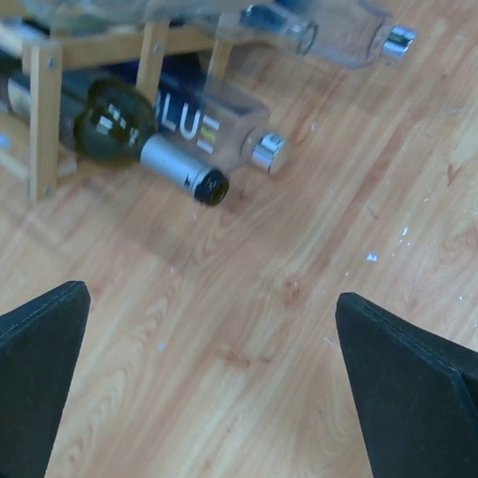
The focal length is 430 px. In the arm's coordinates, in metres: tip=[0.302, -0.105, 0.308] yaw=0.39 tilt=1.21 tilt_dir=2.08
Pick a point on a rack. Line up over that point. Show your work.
Rack: pixel (43, 99)
Going straight down, the gripper lands at: (304, 354)
Gap right in the image ~ -0.149 m
Gap up in the image ~ 0.159 m
Image right, in the arm's axes = (cos(yaw), sin(yaw)) = (cos(0.39), sin(0.39)) = (0.925, 0.380)
Image up, in the arm's axes = (-sin(yaw), cos(yaw)) = (-0.380, 0.925)
Move = gap right * image right + gap up * image up = -0.149 * (0.925, 0.380) + 0.159 * (-0.380, 0.925) = (-0.198, 0.090) m
New position = tip + move = (0.302, -0.105) + (-0.198, 0.090) = (0.104, -0.015) m
Distance to move = sqrt((-0.198)**2 + 0.090**2) = 0.217 m
Lined up already (within 0.02 m)? 0.217 >= 0.02, so no
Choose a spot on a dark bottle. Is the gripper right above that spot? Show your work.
Dark bottle: pixel (117, 124)
Going straight down, the gripper lands at: (304, 354)
Gap right in the image ~ -0.116 m
Gap up in the image ~ 0.162 m
Image right, in the arm's axes = (cos(yaw), sin(yaw)) = (cos(0.39), sin(0.39)) = (0.925, 0.380)
Image up, in the arm's axes = (-sin(yaw), cos(yaw)) = (-0.380, 0.925)
Move = gap right * image right + gap up * image up = -0.116 * (0.925, 0.380) + 0.162 * (-0.380, 0.925) = (-0.169, 0.106) m
New position = tip + move = (0.302, -0.105) + (-0.169, 0.106) = (0.133, 0.001) m
Distance to move = sqrt((-0.169)**2 + 0.106**2) = 0.199 m
Lined up (within 0.02 m)? 0.199 >= 0.02, so no
